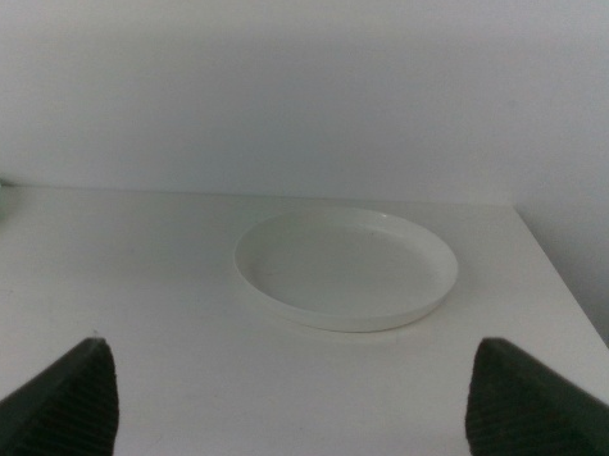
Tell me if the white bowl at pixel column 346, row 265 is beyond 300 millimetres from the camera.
Yes
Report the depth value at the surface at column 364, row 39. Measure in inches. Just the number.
22.5
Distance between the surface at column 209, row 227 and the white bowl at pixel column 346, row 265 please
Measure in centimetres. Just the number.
14.7
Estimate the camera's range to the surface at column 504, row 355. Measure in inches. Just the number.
4.3
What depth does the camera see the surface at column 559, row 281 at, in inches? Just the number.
20.2
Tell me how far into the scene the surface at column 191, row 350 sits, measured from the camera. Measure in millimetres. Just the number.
403
